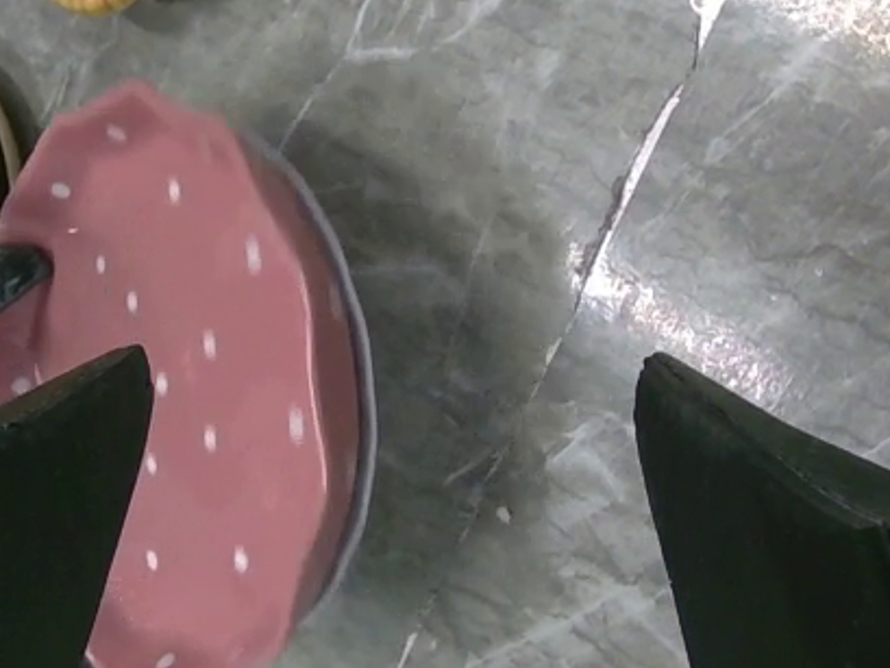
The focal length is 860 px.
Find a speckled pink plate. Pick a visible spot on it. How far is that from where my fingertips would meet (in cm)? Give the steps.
Where the fingertips would meet: at (386, 369), depth ≈ 14.9 cm
Speckled pink plate: at (190, 255), depth ≈ 27.1 cm
Ahead = object depth - fingertip depth = 27.1 - 14.9 = 12.2 cm
Right of the fingertips ≈ -6.6 cm
Down from the fingertips ≈ -2.1 cm
Total distance = sqrt(ahead^2 + right^2 + down^2) = sqrt(12.2^2 + (-6.6)^2 + (-2.1)^2) = 14.0 cm
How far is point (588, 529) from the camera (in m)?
0.246
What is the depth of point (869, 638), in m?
0.070
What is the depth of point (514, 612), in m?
0.266
